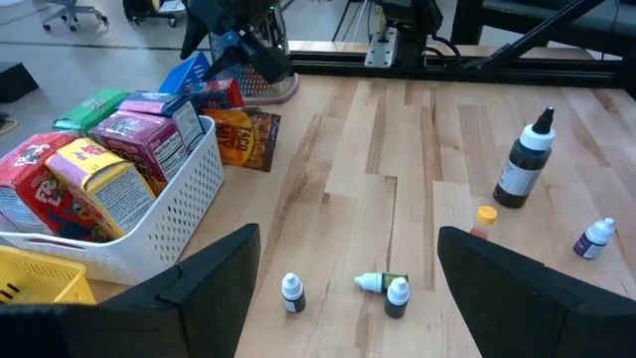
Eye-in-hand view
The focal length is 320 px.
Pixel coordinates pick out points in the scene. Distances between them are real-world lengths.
line length the spot at pixel (25, 247) to the spot at pixel (381, 178): 14.5in.
line length the spot at pixel (468, 124) to the spot at pixel (22, 218): 21.3in.
line length the spot at pixel (417, 245) to the spot at pixel (94, 60): 144.7in.
the spot at pixel (399, 188) camera depth: 15.8in.
less depth (the spot at pixel (94, 60) vs the spot at pixel (381, 178)): The spot at pixel (381, 178).
depth at the spot at pixel (468, 124): 19.3in.
depth at the spot at pixel (417, 245): 13.3in.
